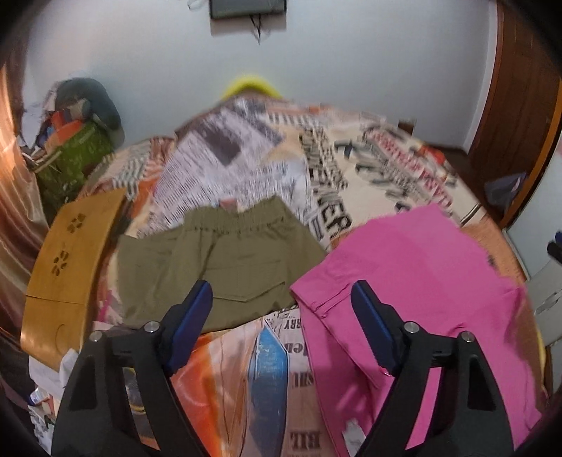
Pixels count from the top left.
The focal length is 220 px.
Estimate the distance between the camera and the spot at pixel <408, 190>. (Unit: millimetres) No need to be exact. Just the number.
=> 361
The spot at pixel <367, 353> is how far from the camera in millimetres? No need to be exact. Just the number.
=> 152
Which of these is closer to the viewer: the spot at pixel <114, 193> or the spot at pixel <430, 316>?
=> spot at pixel <430, 316>
